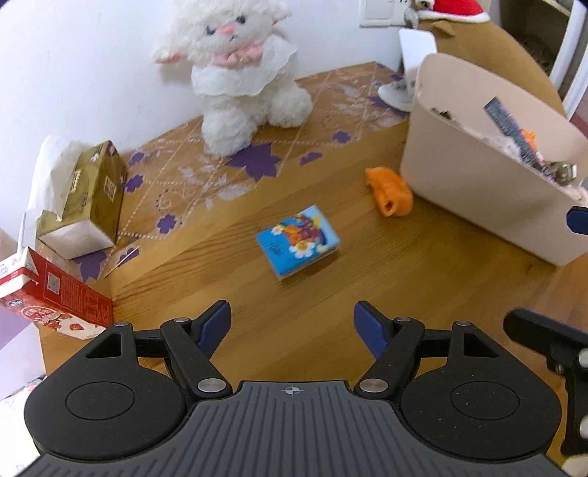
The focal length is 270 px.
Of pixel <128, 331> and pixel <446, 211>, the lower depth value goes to pixel <128, 331>.
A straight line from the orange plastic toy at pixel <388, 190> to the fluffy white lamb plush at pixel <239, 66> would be 22 centimetres long.
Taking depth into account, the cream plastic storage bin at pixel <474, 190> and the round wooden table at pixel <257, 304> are 24 centimetres apart.
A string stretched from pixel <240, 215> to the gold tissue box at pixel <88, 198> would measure 18 centimetres.
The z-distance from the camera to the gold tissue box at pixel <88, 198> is 24 centimetres.
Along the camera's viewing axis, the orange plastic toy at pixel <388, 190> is 27 centimetres out.
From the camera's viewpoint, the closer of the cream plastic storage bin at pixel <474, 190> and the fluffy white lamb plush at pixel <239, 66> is the cream plastic storage bin.
